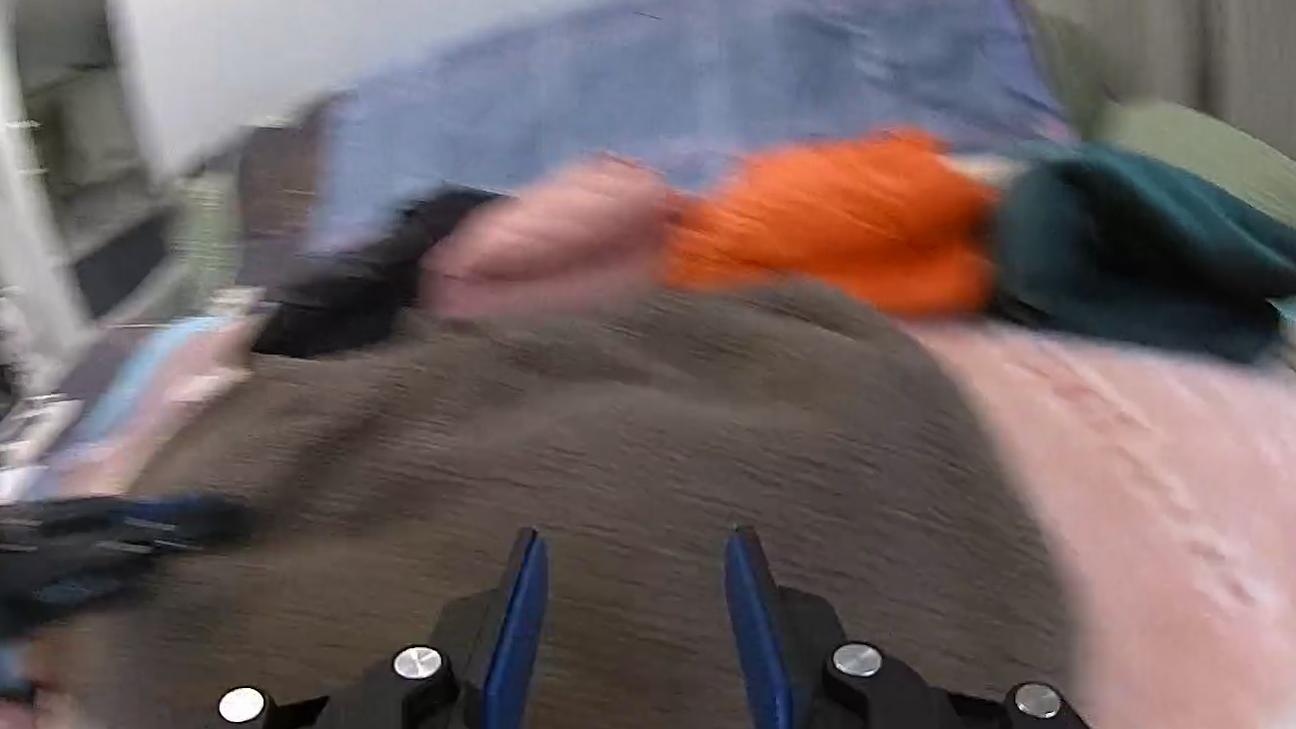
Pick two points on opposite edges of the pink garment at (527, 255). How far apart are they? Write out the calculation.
True size: about 25.0 cm
Edge pixels: (422, 291), (677, 206)
Size in pixels = sqrt((677 - 422)^2 + (291 - 206)^2) = 269 px
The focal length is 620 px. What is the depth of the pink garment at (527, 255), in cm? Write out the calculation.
Depth = focal length * true size / size in pixels = 620 * 25.0 / 269 = 57.6 cm
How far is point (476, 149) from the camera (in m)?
1.205
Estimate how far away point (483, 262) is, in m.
0.537
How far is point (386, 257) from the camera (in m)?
0.579
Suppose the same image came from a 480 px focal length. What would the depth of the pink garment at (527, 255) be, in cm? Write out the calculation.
Depth = focal length * true size / size in pixels = 480 * 25.0 / 269 = 44.6 cm
